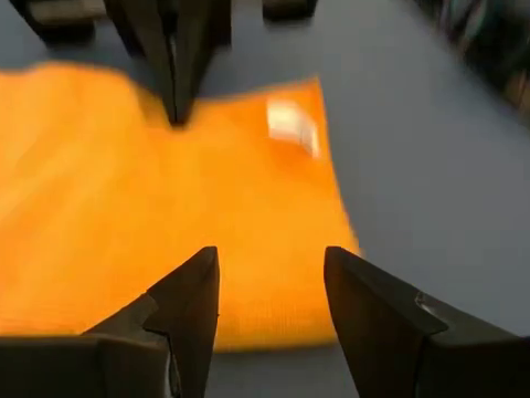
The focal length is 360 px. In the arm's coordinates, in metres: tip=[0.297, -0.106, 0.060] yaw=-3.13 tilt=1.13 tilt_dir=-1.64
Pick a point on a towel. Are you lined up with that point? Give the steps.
Towel: at (92, 199)
Going straight down, the gripper lands at: (241, 338)
Offset right in the image: about -0.077 m
Offset up in the image: about 0.065 m
Image right, in the arm's axes = (cos(yaw), sin(yaw)) = (cos(-3.13), sin(-3.13)) = (-1.000, -0.012)
Image up, in the arm's axes = (-sin(yaw), cos(yaw)) = (0.012, -1.000)
Move = offset right * image right + offset up * image up = -0.077 * (-1.000, -0.012) + 0.065 * (0.012, -1.000) = (0.078, -0.064) m
New position = tip + move = (0.297, -0.106) + (0.078, -0.064) = (0.375, -0.170) m
Distance to move = sqrt(0.078^2 + (-0.064)^2) = 0.101 m
Lined up (within 0.02 m)? 0.101 >= 0.02, so no
